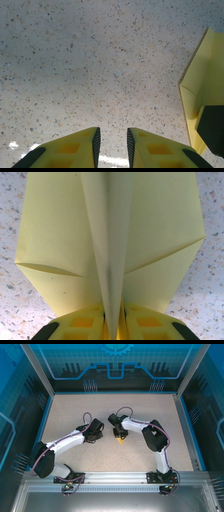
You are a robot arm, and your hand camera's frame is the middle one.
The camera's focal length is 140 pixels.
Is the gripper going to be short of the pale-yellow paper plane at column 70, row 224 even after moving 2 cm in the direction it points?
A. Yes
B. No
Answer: B
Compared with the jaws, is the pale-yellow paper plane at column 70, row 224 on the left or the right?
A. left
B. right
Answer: A
